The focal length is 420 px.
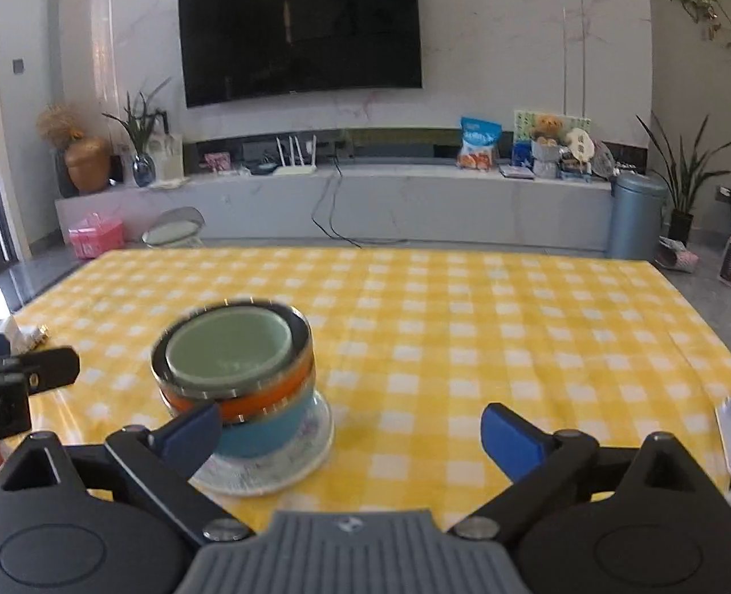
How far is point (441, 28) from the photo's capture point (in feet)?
5.407

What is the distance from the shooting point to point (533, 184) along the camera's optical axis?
5.529 feet

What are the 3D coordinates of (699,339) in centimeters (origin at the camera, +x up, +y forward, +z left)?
(-5.5, 45.2, -46.1)

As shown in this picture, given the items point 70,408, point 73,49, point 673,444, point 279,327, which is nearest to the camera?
point 673,444

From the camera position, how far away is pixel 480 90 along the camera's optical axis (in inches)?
69.37

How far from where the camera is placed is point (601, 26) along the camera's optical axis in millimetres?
1486

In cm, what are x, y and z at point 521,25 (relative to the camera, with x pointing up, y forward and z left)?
(124.2, 157.5, -72.3)

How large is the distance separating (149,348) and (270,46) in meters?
1.759

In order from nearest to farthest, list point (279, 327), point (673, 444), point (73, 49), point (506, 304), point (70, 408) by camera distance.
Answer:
point (673, 444), point (279, 327), point (70, 408), point (506, 304), point (73, 49)

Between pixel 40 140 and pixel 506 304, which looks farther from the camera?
pixel 40 140

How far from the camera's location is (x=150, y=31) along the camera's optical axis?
5.841ft

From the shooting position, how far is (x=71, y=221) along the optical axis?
84.48 inches

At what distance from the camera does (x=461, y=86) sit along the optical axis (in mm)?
1766

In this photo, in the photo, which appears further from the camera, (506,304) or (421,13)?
(421,13)

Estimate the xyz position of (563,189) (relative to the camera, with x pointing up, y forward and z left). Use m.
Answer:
(0.464, 1.665, -0.855)

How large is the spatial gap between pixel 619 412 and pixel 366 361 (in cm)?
27.5

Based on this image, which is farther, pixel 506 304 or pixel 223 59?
pixel 223 59

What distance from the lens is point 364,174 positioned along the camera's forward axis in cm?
179.5

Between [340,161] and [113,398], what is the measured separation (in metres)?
1.764

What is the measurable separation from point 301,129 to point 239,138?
34.7 centimetres

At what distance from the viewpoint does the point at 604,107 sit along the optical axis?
5.488 ft

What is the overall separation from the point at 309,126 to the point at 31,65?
195.0 centimetres

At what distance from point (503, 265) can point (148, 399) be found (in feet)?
1.819
